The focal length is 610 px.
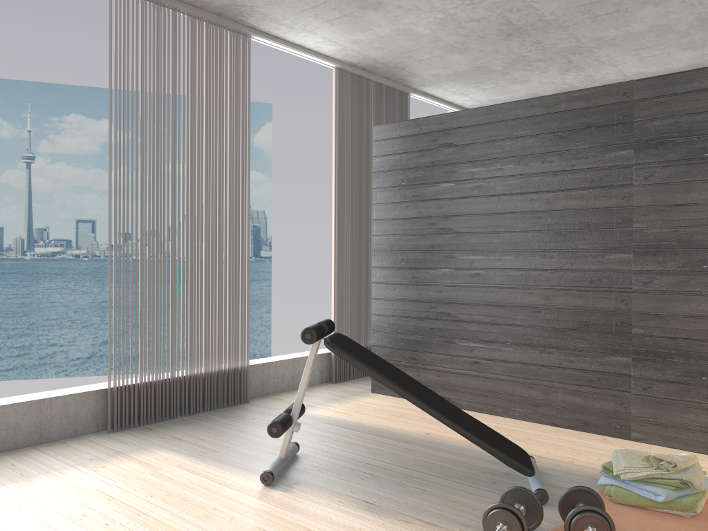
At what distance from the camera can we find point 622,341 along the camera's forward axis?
3.68 meters

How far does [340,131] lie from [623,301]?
2.76m

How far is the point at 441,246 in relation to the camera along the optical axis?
4.50 metres

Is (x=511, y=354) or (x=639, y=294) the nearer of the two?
(x=639, y=294)

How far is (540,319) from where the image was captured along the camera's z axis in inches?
158

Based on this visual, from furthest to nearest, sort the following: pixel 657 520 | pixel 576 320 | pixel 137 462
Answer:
1. pixel 576 320
2. pixel 137 462
3. pixel 657 520

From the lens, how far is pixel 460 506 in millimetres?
2658

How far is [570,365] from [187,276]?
8.44 feet

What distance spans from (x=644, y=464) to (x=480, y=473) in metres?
0.76

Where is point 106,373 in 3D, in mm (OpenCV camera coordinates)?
(-12672, 5547, 31435)

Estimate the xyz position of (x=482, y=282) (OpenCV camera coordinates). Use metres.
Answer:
(0.90, 0.12, 4.28)

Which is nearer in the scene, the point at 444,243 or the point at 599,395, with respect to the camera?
the point at 599,395

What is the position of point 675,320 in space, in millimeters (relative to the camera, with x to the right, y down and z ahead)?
(1828, 313, 3491)

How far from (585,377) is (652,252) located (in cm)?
86

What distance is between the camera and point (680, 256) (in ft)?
11.4

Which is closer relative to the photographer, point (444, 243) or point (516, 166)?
point (516, 166)

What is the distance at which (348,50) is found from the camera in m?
4.96

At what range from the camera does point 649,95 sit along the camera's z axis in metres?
3.58

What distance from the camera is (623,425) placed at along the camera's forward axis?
3672mm

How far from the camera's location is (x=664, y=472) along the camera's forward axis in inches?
103

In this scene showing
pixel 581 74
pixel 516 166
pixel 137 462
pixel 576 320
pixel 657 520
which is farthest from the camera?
pixel 581 74

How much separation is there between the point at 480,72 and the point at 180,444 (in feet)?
13.2

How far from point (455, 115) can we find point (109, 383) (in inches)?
116
